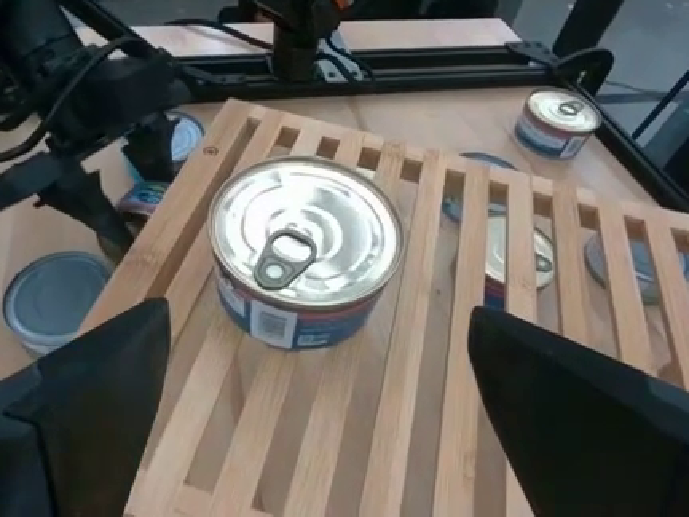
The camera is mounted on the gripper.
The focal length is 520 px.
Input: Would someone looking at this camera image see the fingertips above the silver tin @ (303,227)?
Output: Nope
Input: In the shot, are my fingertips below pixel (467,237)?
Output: Yep
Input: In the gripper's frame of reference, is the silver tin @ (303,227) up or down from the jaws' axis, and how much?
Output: Down: 2.4 centimetres
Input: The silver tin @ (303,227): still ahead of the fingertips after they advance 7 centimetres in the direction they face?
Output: Yep
